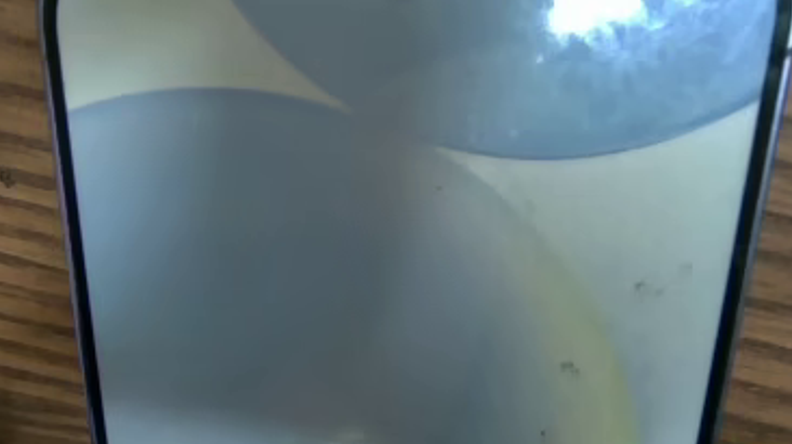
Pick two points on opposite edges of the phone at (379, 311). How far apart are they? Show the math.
Actual size ~ 7.9 cm
Endpoints: (76, 311), (738, 311)
Apparent size = 738 - 76 = 662 px
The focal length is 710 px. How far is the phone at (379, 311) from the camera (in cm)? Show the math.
Distance from the camera = focal length * actual size / apparent size = 710 * 7.9 / 662 = 8.5 cm
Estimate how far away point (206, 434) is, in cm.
9.0
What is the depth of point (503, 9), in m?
0.071
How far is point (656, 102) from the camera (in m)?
0.073
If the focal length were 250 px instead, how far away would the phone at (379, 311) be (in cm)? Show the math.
Distance from the camera = focal length * actual size / apparent size = 250 * 7.9 / 662 = 3.0 cm
